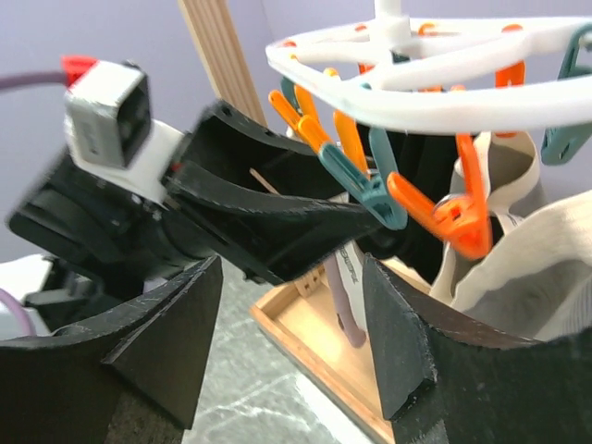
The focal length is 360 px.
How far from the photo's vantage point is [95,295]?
272 millimetres

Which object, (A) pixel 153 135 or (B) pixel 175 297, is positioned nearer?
(B) pixel 175 297

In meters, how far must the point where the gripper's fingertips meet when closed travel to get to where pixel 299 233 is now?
0.074

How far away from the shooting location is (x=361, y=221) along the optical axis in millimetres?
214

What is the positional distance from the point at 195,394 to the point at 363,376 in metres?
0.496

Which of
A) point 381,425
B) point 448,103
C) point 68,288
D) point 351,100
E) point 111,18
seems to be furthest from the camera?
point 111,18

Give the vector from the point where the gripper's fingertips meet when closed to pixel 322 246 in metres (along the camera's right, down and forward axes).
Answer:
(0.017, -0.002, 0.080)

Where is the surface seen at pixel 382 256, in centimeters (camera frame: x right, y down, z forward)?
(8.3, 3.8, 38.1)

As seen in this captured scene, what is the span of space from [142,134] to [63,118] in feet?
1.718

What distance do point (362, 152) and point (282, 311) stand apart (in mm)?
518

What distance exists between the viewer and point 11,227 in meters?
0.234

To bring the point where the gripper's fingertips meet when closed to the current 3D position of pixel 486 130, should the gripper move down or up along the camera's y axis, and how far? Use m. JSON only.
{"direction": "up", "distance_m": 0.047}

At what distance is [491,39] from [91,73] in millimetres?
204

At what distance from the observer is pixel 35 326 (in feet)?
0.895

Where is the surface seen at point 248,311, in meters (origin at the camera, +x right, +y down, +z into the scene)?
(-0.107, 0.177, 0.706)

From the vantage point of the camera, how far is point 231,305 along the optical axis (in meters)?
0.727

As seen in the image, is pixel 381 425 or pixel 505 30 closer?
pixel 505 30

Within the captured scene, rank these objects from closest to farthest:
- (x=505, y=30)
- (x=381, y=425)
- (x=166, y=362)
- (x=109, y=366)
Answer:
(x=109, y=366) → (x=166, y=362) → (x=505, y=30) → (x=381, y=425)

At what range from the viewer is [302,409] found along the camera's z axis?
548mm

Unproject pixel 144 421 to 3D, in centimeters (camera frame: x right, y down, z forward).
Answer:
(-3.5, 4.5, 8.0)

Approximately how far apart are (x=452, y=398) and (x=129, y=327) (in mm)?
65

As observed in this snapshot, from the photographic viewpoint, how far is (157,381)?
0.278 feet

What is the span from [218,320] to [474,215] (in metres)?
0.635

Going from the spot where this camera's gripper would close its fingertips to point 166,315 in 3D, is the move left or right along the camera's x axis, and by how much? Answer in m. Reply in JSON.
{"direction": "left", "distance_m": 0.029}

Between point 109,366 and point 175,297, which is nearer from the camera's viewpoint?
point 109,366

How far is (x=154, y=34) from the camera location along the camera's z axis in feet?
2.066

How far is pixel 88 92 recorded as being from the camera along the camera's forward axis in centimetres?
17.3
